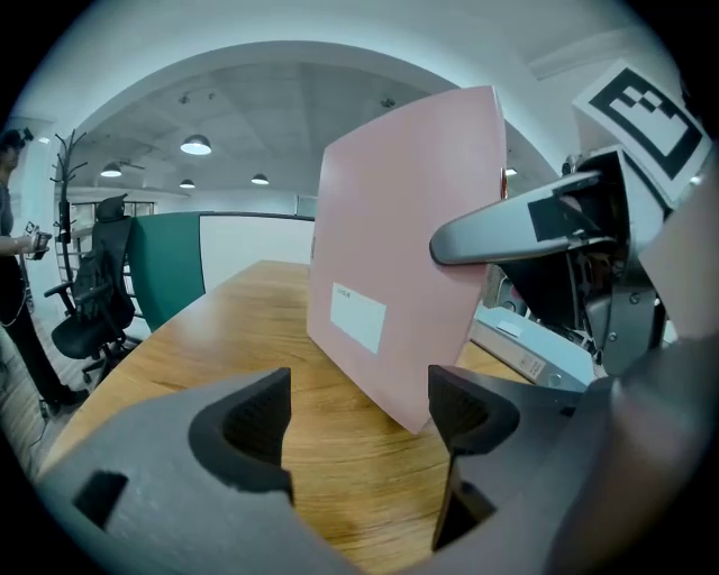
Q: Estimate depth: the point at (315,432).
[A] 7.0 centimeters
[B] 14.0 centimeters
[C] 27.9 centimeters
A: B
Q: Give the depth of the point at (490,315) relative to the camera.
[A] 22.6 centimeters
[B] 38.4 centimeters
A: B
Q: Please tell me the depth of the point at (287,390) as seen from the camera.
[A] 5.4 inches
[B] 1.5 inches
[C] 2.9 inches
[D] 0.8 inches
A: C
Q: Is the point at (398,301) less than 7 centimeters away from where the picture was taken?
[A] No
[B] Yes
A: A
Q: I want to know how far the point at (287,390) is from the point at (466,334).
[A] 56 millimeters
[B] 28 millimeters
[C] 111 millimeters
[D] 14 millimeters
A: C
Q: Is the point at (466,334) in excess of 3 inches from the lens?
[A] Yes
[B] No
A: A
